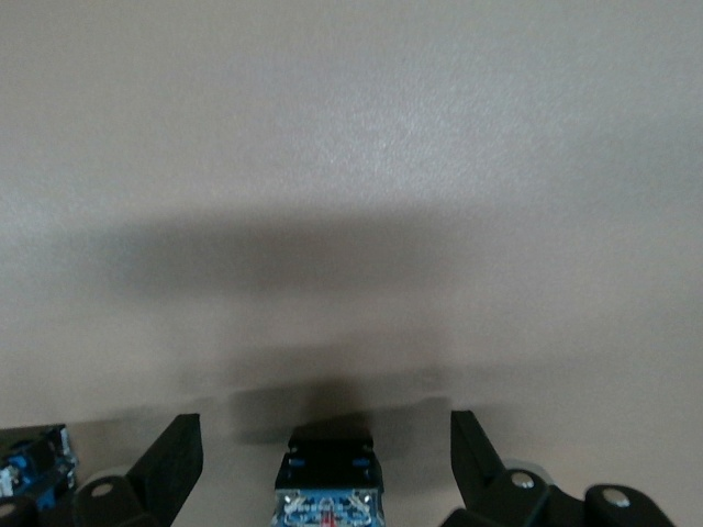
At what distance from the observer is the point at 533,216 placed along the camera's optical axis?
0.15 m

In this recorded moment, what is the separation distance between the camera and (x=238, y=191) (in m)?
0.15

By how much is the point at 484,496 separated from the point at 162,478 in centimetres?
8.7

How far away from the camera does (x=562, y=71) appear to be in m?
0.14

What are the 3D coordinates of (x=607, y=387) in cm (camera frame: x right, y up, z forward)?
(9.5, -4.6, 15.7)

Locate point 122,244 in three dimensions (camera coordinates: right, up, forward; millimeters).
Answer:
(-83, 7, 150)

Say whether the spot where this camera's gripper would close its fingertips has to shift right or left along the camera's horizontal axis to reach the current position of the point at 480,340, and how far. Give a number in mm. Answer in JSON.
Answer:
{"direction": "right", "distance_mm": 57}

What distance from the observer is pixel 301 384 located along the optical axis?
0.16 meters

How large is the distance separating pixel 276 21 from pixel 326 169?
0.165 ft

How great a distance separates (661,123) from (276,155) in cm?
13.1

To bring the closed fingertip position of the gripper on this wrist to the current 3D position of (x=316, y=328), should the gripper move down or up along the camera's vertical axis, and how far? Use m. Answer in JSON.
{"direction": "up", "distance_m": 0.037}

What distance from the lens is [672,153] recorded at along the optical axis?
14.3 centimetres

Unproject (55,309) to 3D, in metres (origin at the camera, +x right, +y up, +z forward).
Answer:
(-0.110, -0.016, 0.155)

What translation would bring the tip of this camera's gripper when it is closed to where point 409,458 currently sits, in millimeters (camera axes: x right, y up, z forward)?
(32, -15, 0)

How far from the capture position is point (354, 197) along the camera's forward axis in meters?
0.15

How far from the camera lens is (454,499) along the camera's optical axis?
165mm

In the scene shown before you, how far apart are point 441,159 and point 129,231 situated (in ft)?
0.37

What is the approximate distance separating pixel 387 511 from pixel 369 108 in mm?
152

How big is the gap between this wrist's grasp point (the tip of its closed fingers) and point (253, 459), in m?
0.03

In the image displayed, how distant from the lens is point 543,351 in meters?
0.15

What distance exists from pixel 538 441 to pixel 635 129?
0.12 meters

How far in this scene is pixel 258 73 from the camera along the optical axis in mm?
140
